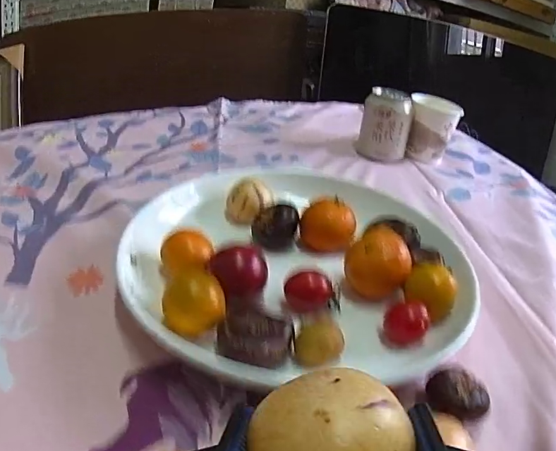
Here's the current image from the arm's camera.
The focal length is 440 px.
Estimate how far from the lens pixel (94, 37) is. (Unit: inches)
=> 42.3 inches
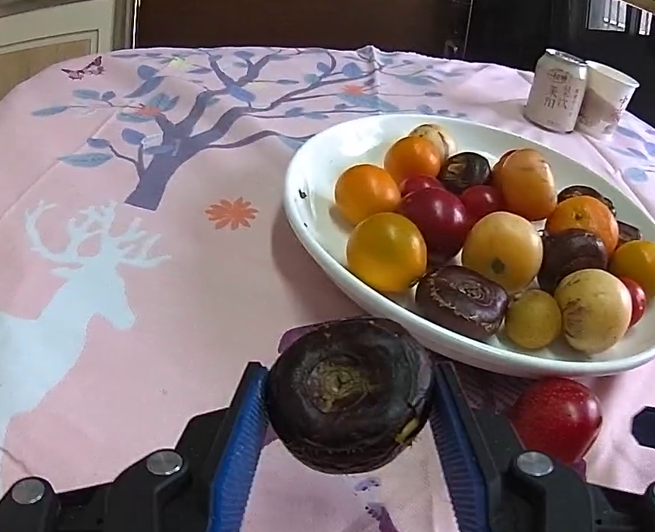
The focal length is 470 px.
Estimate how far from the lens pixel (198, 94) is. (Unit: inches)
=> 17.2 inches
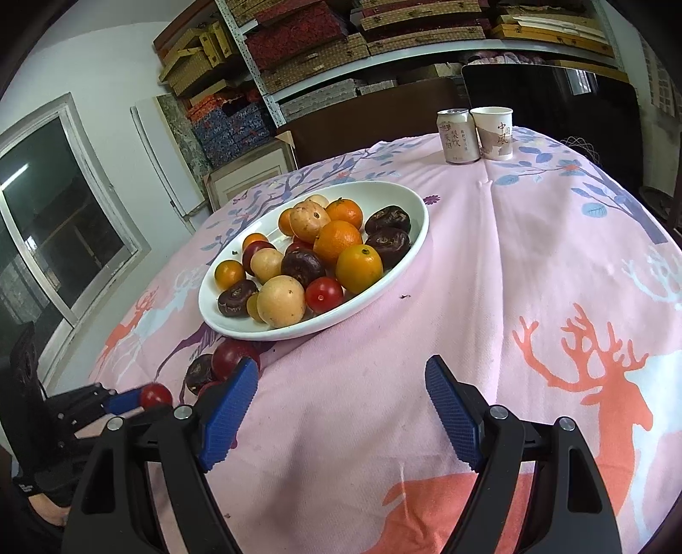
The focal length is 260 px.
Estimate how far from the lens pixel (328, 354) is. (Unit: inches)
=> 7.5 inches
